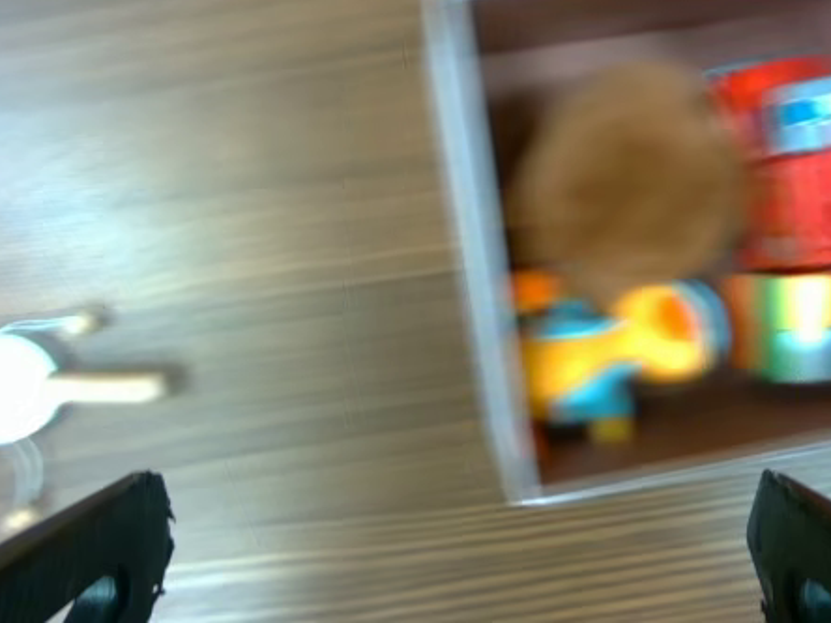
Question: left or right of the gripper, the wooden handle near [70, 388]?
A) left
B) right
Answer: A)

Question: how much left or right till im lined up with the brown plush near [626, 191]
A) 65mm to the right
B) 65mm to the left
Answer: A)

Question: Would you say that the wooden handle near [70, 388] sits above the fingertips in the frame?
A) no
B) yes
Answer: B)

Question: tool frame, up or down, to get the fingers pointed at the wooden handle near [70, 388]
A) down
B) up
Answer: A)

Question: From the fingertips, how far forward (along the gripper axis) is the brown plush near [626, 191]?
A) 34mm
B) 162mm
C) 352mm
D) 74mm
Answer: B)

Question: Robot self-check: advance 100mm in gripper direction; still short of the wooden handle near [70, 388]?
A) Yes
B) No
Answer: A)

